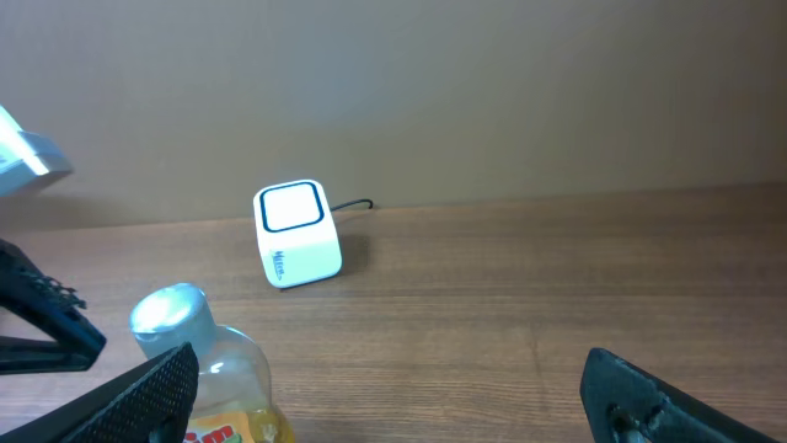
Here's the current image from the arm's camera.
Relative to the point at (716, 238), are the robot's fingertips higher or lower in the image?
Lower.
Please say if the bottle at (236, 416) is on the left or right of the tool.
Left.
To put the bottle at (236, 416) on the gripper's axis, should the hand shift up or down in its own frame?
Down.
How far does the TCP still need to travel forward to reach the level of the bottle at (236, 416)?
Approximately 3.7 centimeters.
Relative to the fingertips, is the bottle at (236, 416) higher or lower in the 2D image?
Lower.
